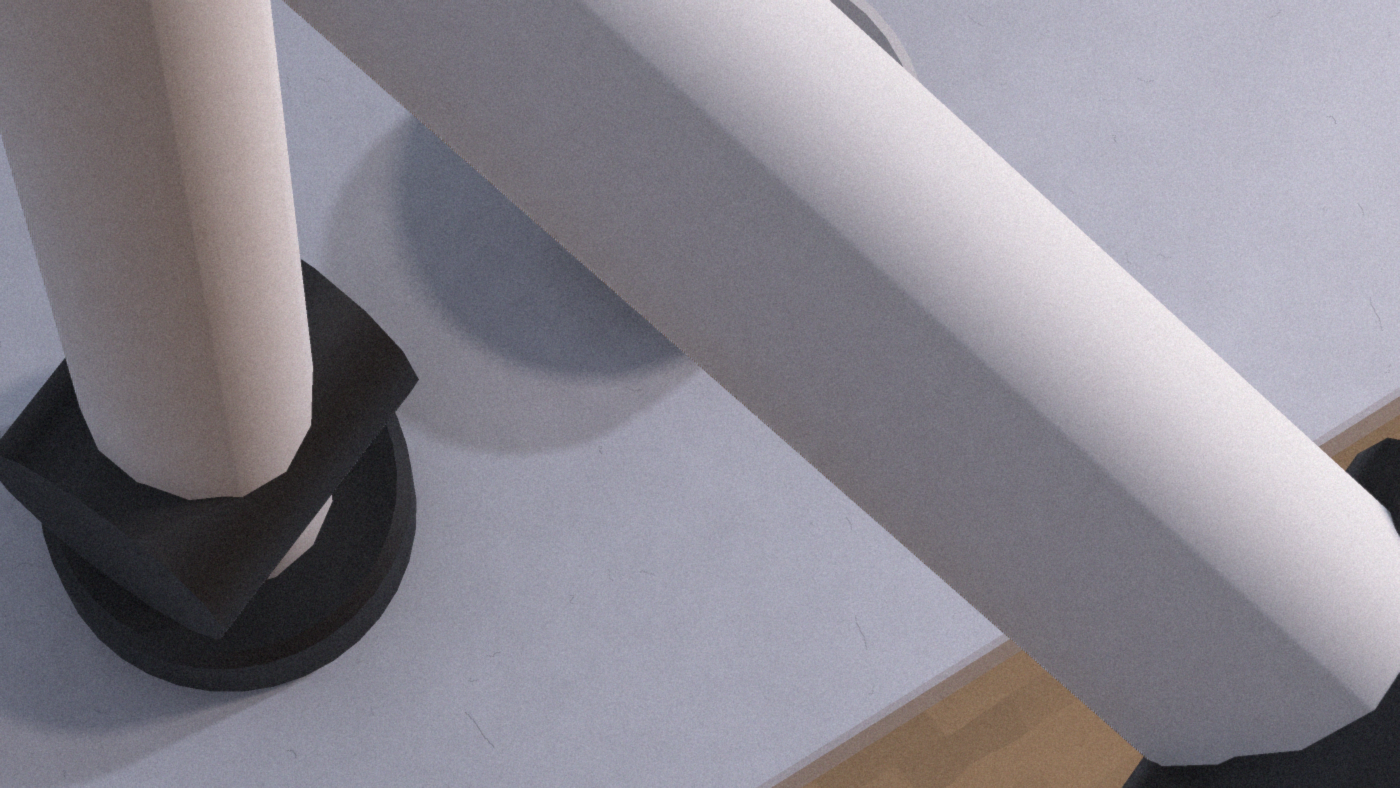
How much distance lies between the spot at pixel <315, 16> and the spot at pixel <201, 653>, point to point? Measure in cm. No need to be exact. approximately 60 cm
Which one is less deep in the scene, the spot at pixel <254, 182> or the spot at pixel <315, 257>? the spot at pixel <254, 182>
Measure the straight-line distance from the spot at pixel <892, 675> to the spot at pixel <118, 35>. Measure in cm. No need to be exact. approximately 53 cm
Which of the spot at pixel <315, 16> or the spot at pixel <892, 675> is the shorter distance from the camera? the spot at pixel <315, 16>
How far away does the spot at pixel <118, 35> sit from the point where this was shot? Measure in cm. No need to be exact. approximately 98 cm
